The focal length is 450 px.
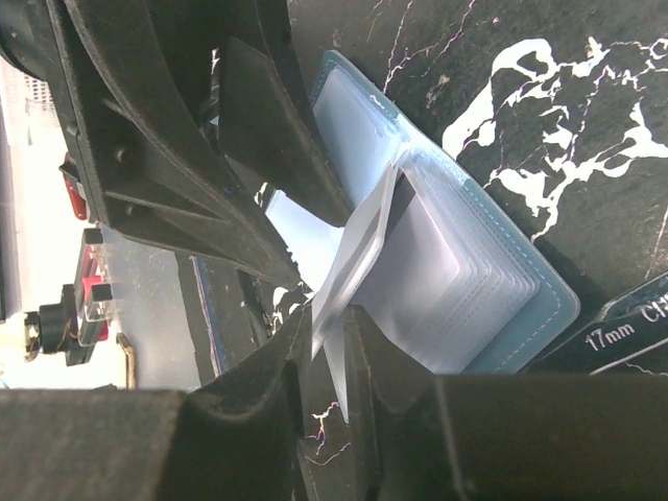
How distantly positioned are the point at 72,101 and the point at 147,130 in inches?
1.03

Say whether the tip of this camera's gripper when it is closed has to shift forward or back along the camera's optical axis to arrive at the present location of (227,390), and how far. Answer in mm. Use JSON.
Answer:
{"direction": "back", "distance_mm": 73}

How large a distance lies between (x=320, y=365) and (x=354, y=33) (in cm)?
16.5

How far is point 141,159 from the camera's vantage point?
167 millimetres

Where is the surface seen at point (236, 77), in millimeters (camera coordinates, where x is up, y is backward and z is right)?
(71, -186, -40)

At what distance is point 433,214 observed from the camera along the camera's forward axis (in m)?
0.136

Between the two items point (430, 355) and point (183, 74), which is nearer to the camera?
point (430, 355)

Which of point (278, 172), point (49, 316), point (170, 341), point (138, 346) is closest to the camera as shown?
point (278, 172)

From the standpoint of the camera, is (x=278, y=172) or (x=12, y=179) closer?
(x=278, y=172)

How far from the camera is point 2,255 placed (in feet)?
6.699

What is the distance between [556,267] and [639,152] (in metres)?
0.038

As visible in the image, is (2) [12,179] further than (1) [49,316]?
Yes

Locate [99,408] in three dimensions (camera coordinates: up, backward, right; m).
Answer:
(-0.011, -0.032, -0.017)

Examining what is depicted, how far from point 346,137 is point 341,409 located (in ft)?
0.405

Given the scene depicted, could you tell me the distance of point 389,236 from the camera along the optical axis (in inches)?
5.90

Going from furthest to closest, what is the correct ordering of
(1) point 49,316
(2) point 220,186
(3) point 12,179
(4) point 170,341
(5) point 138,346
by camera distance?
1. (3) point 12,179
2. (1) point 49,316
3. (5) point 138,346
4. (4) point 170,341
5. (2) point 220,186

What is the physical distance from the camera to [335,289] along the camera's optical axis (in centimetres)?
14.7

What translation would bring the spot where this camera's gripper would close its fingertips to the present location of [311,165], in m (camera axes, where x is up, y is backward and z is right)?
(0.057, -0.044, -0.008)

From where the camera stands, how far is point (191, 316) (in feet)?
1.357

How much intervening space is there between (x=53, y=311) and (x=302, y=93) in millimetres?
1016

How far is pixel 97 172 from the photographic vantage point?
156mm

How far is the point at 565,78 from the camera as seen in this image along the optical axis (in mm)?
129

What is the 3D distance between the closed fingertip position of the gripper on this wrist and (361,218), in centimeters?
3.4

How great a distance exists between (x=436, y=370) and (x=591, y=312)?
4.8cm

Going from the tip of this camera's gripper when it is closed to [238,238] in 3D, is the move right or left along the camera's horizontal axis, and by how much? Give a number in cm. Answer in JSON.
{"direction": "left", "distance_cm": 3.4}

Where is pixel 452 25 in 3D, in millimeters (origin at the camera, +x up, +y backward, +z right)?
(80, -161, 42)

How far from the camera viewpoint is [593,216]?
0.125 meters
